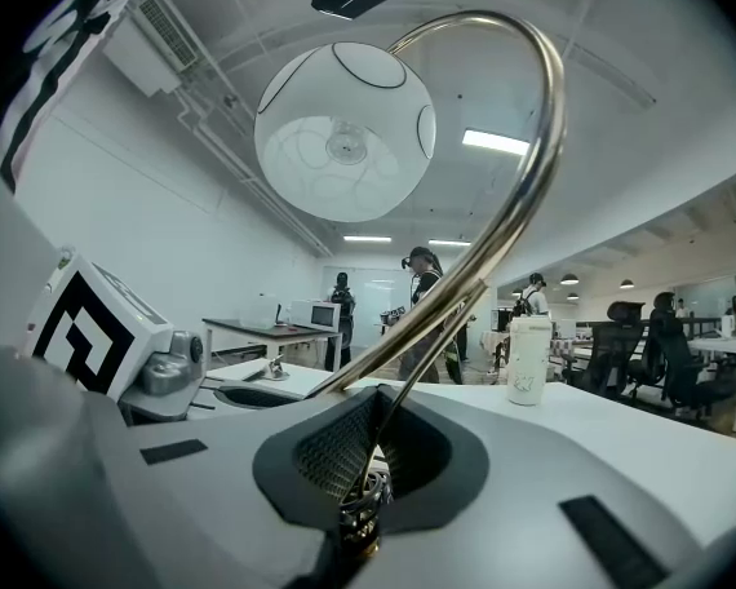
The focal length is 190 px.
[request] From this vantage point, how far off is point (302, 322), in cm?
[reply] 178 centimeters
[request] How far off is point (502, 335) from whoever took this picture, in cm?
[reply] 328 centimeters
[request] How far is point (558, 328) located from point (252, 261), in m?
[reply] 4.82 meters
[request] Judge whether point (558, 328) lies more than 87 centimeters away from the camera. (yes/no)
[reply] Yes
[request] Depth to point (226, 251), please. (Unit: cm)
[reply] 272 centimeters
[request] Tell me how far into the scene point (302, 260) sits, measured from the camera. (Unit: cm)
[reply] 493 centimeters
